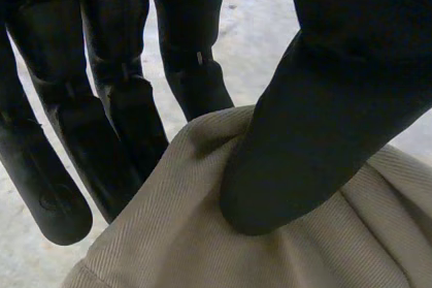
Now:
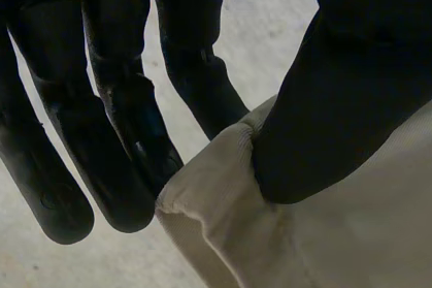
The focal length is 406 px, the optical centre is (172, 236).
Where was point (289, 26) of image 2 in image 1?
out of view
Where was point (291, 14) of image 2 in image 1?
out of view
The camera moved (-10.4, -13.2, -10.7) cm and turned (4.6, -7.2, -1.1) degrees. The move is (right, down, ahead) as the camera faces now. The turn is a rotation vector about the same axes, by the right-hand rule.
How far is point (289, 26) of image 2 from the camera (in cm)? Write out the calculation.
Same point in image 1: out of view, so can't triangulate
Depth ≈ 95.1 cm
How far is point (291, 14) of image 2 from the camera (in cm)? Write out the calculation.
Same point in image 1: out of view, so can't triangulate
Depth ≈ 96.1 cm
